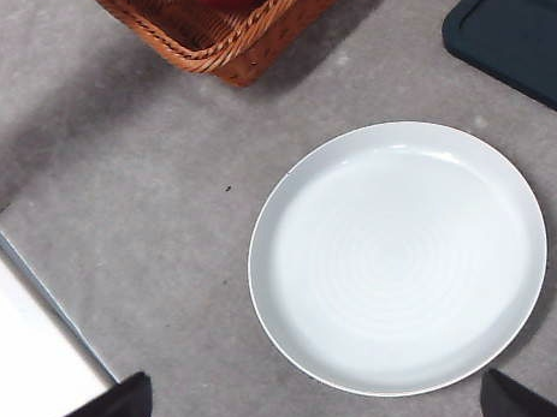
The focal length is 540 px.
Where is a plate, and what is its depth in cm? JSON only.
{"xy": [398, 250], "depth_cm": 35.3}
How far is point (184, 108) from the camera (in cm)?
45.9
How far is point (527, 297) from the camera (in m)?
0.31
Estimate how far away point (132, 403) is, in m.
0.11
